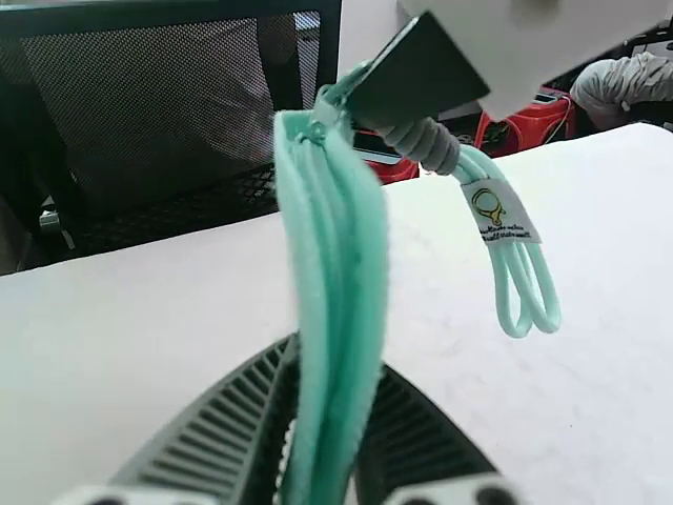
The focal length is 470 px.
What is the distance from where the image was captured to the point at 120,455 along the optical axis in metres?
0.28

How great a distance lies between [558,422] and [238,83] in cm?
61.7

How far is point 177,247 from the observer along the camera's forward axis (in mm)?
432

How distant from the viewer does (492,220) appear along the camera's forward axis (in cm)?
18.0

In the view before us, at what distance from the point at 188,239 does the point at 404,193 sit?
0.22m

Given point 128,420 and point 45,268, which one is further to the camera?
point 45,268

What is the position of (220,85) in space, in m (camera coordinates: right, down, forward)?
(-0.173, -0.244, 0.697)

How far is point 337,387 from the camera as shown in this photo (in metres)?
0.11

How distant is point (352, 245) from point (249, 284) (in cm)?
28.9

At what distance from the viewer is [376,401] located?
10.8cm

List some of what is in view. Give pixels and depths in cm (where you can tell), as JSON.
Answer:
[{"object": "mesh chair", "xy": [158, 117]}, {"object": "pouch", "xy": [334, 264], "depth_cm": 11.2}]

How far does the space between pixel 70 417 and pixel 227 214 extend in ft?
1.63

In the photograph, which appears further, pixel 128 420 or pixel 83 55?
pixel 83 55

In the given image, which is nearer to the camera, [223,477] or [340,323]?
[223,477]

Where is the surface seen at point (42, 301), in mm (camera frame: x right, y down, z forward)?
(-237, 39, 383)

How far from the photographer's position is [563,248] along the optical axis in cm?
42.0

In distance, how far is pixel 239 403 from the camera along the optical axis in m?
0.10

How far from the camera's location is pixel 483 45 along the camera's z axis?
0.11m
